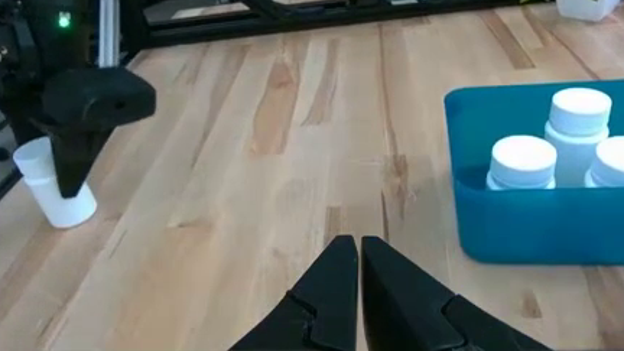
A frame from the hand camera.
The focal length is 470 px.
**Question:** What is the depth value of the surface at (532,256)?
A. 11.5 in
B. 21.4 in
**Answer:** A. 11.5 in

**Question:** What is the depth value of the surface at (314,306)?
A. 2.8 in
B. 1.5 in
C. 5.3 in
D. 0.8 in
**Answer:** A. 2.8 in

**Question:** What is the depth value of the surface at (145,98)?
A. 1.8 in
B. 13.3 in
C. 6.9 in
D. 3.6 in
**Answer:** B. 13.3 in

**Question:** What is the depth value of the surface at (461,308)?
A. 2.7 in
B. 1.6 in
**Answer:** A. 2.7 in

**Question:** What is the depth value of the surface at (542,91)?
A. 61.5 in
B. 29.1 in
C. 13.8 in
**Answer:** C. 13.8 in

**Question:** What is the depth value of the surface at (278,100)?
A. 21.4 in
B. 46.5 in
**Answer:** A. 21.4 in

